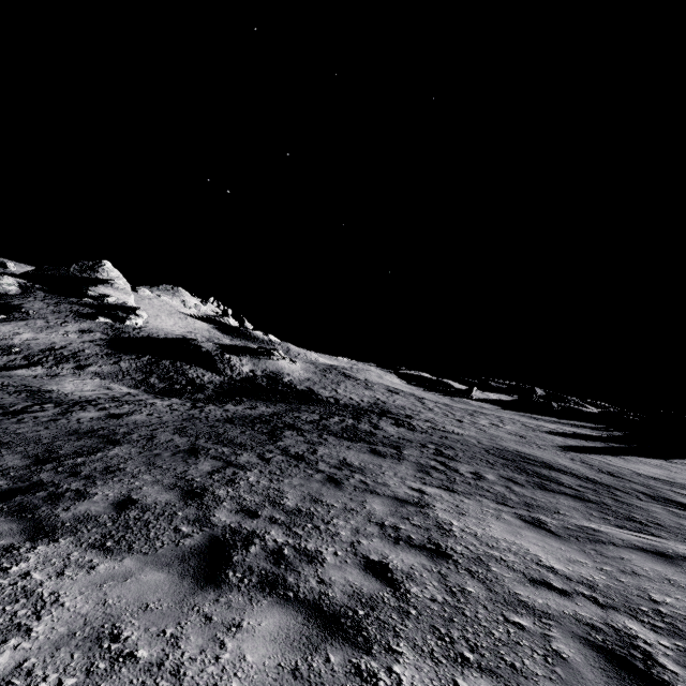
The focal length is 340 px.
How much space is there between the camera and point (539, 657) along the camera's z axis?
2869 millimetres

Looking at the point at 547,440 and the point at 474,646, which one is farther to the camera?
the point at 547,440

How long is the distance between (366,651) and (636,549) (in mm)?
5632

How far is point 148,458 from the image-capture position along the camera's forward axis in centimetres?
841

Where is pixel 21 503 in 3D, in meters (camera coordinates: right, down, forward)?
(-4.97, 2.48, 5.31)

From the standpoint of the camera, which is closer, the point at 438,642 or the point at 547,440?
the point at 438,642

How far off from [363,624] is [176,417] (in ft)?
45.8

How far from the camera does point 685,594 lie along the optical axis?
4.23m

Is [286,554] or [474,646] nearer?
[474,646]

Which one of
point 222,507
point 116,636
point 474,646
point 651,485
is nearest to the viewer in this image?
point 116,636

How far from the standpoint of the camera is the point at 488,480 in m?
9.96

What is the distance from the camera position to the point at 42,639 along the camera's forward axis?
99.7 inches

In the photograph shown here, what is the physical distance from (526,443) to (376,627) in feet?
63.9

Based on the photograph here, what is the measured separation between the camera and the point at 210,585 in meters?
3.51

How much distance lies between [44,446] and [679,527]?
15.4 meters

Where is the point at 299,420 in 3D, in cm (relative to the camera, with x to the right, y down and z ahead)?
(-218, 390, 1720)

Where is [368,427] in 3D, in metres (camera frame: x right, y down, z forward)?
(1.29, 4.30, 17.52)

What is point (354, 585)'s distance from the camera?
147 inches

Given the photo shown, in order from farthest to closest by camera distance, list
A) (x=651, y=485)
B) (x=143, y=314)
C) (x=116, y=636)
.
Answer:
(x=143, y=314) > (x=651, y=485) > (x=116, y=636)

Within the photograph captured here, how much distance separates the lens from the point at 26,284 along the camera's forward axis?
57406mm

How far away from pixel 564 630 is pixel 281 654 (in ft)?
8.75

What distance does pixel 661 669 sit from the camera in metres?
2.86

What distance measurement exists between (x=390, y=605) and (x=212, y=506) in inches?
134
